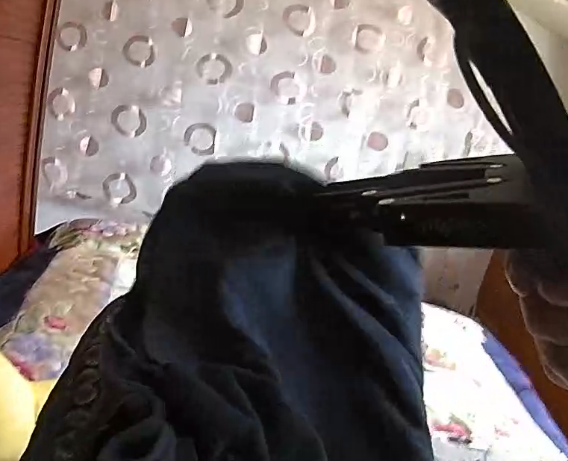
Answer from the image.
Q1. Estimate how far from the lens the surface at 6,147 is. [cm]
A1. 87.5 cm

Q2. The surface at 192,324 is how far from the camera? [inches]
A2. 5.9 in

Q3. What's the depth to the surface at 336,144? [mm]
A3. 1987 mm

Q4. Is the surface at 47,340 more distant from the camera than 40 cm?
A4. yes

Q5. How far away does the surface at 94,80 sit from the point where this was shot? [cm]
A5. 177.4 cm

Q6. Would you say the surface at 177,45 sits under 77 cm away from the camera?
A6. no

